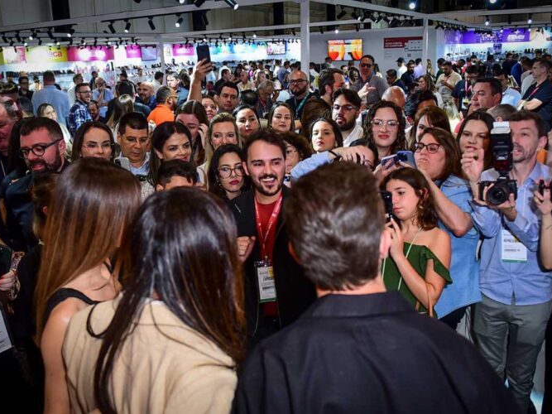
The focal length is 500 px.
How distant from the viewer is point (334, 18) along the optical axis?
18647 mm

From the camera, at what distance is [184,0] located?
7.71 metres

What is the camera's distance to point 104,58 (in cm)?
1561

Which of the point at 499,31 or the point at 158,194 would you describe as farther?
the point at 499,31

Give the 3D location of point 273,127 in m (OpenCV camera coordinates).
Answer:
(-0.02, -0.67, 4.23)

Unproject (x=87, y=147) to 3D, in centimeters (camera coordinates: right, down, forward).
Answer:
(-117, -37, 311)

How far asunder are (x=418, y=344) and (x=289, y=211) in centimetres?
40

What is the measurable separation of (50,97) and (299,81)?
4505 mm

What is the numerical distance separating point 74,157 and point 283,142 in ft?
4.72

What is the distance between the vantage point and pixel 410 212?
222 centimetres

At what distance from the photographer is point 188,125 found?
165 inches

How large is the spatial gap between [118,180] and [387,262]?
1210 mm

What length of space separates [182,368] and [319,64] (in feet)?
55.6

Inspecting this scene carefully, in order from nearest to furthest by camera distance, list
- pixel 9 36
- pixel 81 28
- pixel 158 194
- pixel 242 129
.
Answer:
pixel 158 194 < pixel 242 129 < pixel 9 36 < pixel 81 28

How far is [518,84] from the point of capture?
11.4 metres

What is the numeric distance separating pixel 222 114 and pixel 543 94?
4243 millimetres

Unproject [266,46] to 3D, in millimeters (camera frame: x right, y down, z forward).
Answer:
(-386, -6792, 21220)

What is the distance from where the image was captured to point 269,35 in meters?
20.7

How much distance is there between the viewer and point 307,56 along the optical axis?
23.1 ft

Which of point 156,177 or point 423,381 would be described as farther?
point 156,177

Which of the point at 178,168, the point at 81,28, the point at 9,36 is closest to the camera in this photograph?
the point at 178,168

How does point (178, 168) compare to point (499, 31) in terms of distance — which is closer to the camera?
point (178, 168)

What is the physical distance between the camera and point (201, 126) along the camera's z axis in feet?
14.2
